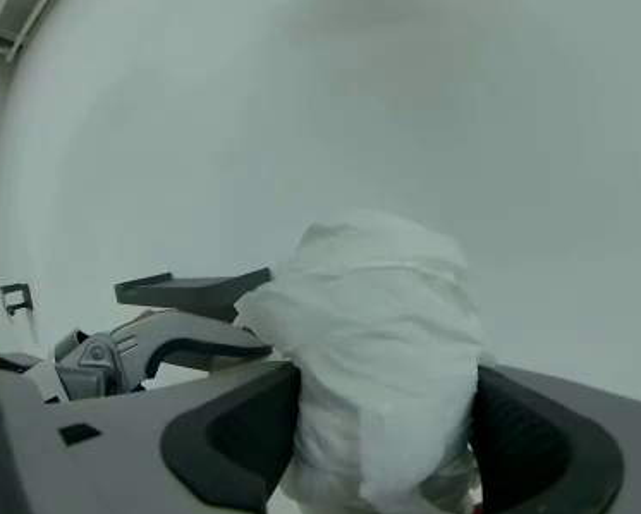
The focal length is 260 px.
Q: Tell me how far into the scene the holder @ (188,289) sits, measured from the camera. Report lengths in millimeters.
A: The holder @ (188,289) sits about 225 mm away.
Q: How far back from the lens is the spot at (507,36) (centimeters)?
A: About 16.2 cm from the camera.
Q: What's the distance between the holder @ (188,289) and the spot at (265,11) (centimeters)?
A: It's about 33.6 cm.
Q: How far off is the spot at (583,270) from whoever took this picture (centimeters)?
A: Somewhere near 17.2 cm.
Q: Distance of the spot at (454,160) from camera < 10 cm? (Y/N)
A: N
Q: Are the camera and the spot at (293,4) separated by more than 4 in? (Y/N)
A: Y
